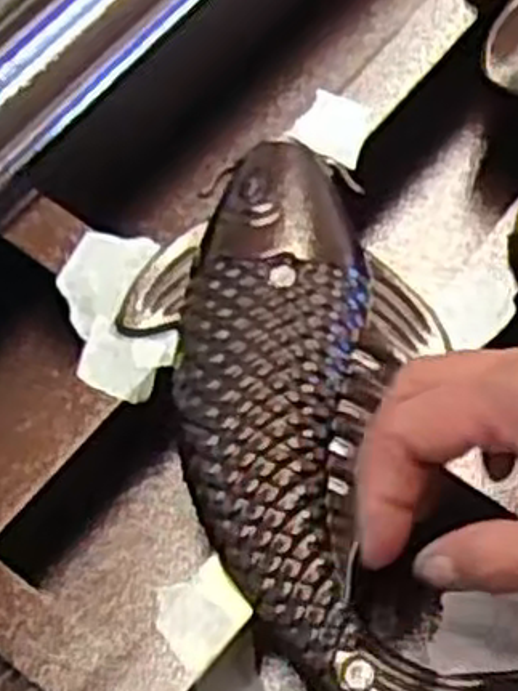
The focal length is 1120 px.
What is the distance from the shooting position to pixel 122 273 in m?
0.453

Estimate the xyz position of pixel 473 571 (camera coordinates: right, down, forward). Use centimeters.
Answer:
(6.4, 6.7, 32.4)

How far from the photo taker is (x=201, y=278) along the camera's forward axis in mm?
438

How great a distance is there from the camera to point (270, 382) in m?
0.405

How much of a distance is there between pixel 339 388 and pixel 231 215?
8.4 cm

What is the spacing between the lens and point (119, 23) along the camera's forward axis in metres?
0.493

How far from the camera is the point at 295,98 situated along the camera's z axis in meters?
0.541

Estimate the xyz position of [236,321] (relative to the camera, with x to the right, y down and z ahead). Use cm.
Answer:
(-0.8, -0.8, 41.9)

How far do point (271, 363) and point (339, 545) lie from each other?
0.071 metres

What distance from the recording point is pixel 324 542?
38.4 cm

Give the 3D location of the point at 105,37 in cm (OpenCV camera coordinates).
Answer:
(-6.3, -12.6, 49.1)

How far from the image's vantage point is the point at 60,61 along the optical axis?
1.589 feet

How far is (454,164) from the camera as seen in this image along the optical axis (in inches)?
20.46

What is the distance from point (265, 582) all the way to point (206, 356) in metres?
0.089

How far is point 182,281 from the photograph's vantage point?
1.468 feet
